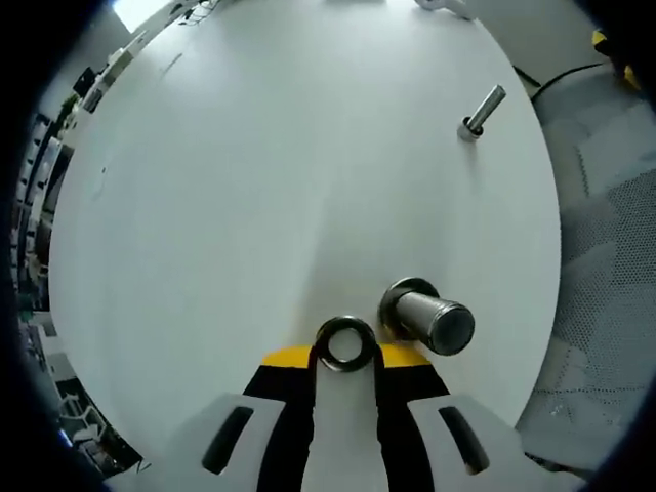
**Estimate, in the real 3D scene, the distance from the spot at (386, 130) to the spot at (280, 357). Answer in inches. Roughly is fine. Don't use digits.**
Six inches

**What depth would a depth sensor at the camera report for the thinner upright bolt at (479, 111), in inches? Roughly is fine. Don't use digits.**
Four inches

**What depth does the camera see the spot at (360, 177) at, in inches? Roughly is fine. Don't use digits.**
Six inches

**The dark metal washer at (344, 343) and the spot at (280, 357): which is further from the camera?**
The dark metal washer at (344, 343)

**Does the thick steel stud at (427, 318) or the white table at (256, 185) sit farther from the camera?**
The white table

